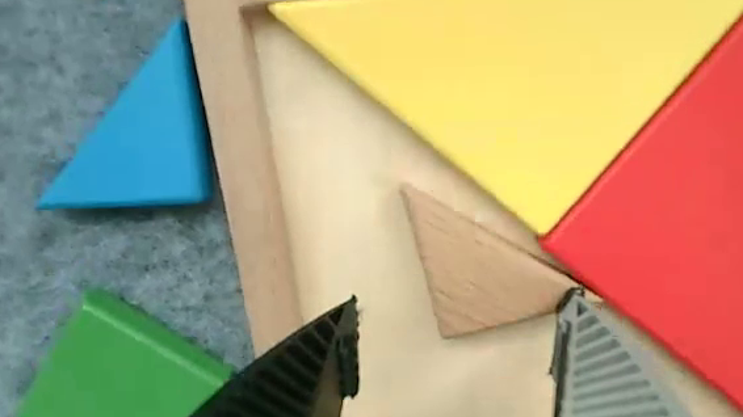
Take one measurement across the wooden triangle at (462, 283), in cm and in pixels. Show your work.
Actual span ≈ 2.5 cm
Opposite edges: (438, 328), (492, 230)
Span in pixels = √((492 - 438)² + (328 - 230)²) = 112 px
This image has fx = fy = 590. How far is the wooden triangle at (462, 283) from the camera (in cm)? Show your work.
Distance from the camera = focal length · actual span / span in pixels = 590 · 2.5 / 112 = 13.2 cm
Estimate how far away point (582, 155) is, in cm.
11.4
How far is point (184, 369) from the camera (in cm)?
12.7
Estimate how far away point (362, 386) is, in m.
0.14
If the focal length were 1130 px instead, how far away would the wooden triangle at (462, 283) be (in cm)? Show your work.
Distance from the camera = focal length · actual span / span in pixels = 1130 · 2.5 / 112 = 25.2 cm
